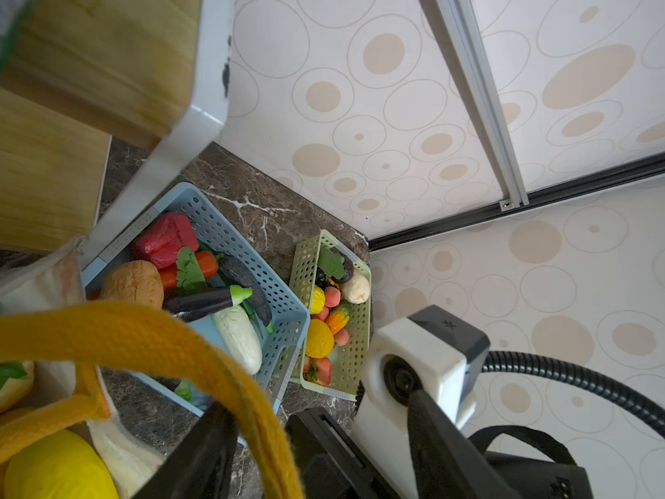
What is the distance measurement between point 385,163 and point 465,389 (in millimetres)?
563

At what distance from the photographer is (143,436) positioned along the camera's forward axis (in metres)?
0.338

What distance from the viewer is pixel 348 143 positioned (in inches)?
22.46

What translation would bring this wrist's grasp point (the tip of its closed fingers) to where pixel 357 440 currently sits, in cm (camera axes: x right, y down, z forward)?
(1.8, 4.4, 5.5)

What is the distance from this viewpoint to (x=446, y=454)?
6.9 cm

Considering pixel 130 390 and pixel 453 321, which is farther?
pixel 130 390

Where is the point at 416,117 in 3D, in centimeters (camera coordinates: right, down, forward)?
(15.0, -22.3, 51.2)

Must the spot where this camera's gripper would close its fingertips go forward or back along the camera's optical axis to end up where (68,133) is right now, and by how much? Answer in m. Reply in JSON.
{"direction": "forward", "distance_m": 0.117}

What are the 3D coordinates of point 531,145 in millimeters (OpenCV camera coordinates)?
(397, -194, 576)

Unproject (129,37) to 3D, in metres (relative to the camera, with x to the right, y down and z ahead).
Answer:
(-0.071, -0.069, 0.094)

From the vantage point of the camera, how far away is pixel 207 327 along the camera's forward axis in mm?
428

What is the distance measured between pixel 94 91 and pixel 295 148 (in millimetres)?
517

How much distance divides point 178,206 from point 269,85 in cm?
23.1

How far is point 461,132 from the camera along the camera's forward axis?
54.7 centimetres

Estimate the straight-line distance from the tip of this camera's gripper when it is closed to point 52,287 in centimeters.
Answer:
19.1

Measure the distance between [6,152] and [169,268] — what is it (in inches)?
8.15

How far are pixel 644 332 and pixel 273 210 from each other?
0.783 metres

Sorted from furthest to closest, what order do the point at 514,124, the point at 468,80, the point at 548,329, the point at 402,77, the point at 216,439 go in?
the point at 548,329 → the point at 514,124 → the point at 402,77 → the point at 468,80 → the point at 216,439

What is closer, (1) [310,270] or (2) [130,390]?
(2) [130,390]

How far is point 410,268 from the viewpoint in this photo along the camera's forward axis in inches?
35.87

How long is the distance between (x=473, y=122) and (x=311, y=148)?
30.8cm

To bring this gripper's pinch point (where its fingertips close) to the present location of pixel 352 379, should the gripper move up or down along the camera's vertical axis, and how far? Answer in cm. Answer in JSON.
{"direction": "down", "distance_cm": 21.9}

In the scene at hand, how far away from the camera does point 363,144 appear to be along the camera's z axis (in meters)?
0.571

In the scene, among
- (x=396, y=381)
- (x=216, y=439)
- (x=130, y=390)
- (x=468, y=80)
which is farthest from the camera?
(x=468, y=80)

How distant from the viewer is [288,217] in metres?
0.643

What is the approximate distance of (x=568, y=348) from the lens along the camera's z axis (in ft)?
2.088

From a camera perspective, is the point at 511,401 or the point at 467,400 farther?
the point at 511,401
